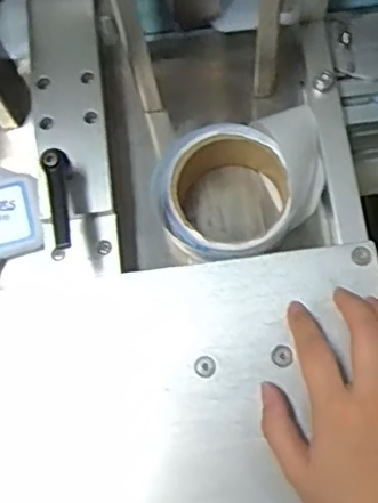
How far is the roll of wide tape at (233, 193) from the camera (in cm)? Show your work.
Edges: (155, 192), (293, 192)
Real span ≈ 9.8 cm
Apparent span = 293 − 155 = 138 px
Focal length ≈ 700 px
Distance = focal length × real span / apparent span = 700 × 9.8 / 138 = 49.7 cm
